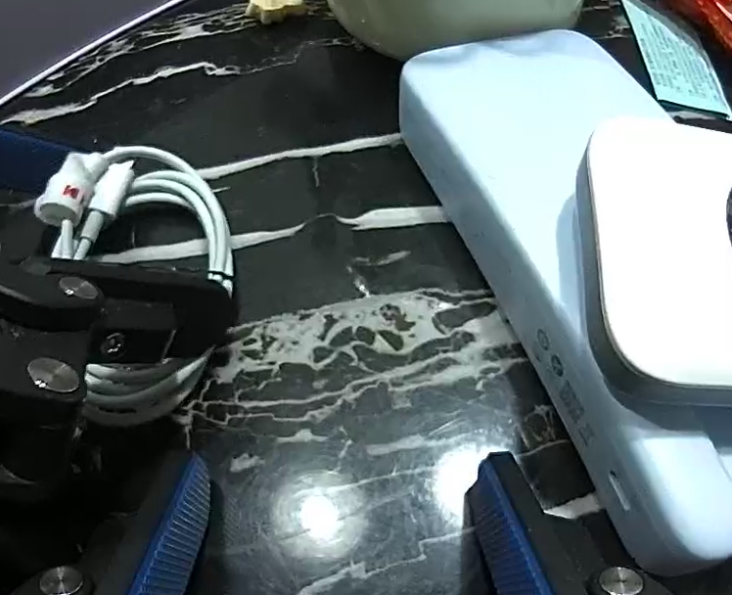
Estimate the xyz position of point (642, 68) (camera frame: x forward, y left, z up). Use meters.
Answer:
(0.208, -0.110, 0.090)

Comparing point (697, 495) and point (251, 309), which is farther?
point (251, 309)

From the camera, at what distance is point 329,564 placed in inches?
4.68

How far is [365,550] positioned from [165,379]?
6.0 centimetres

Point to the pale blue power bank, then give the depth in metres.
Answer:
[560,242], 0.126 metres

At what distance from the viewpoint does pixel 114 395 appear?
0.133 metres

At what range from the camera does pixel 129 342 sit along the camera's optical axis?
0.356 ft

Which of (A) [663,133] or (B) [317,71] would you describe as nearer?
(A) [663,133]

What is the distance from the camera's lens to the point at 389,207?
0.557 ft

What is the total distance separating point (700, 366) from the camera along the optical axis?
3.57 inches

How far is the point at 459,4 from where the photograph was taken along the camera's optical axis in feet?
0.540

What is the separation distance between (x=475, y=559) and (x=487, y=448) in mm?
26

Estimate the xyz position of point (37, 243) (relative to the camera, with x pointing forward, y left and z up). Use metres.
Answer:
(0.168, 0.102, 0.017)

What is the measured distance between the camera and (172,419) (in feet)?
0.450

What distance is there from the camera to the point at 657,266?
99 mm

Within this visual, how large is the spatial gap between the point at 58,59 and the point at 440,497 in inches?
8.79

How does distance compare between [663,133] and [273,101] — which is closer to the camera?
[663,133]

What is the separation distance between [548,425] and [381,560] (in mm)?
49
